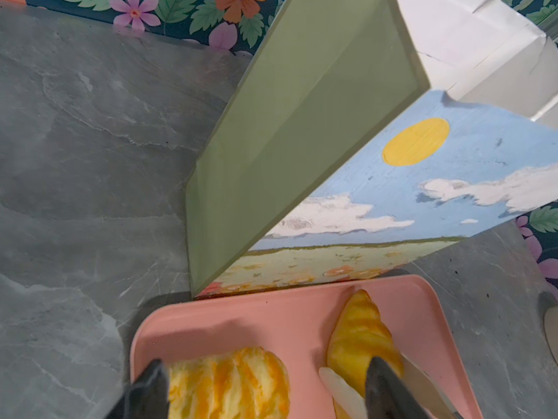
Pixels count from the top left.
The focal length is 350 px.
Looking down the gripper's axis, how far ahead of the tips is the paper bag near 437,166?

Approx. 95 mm

How big a vertical shift, in the gripper's frame, aims the gripper at the paper bag near 437,166?

Up by 15 mm

What is the lateral distance, with direction, from the gripper tips to the paper bag near 437,166?

Right by 86 mm

